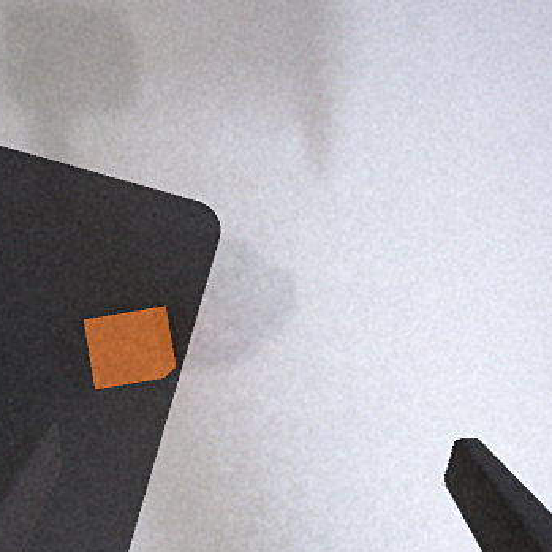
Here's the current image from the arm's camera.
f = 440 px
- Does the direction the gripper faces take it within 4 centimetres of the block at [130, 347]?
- No.
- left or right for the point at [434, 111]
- Right.
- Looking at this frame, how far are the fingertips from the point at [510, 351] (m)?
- ~0.199 metres.
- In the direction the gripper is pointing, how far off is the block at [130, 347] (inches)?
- ~4.0 inches.
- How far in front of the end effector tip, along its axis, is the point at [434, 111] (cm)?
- ~17.8 centimetres.
